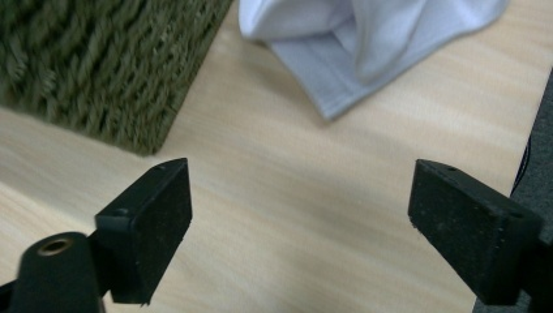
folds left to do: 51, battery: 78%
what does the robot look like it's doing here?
it looks like it's reaching toward some fabric on a table with its gripper open, maybe to pick it up.
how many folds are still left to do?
there are 51 folds left to do.
Which has the larger distance to the camera, the white cloth seen at <365, 39> or the surface at <192, 185>?
That's the surface at <192, 185>.
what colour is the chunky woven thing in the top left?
it's a dark olive green.
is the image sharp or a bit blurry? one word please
blurry
Is it the case that the surface at <71, 97> lies farther from the camera than the surface at <381, 192>? (yes/no)
no
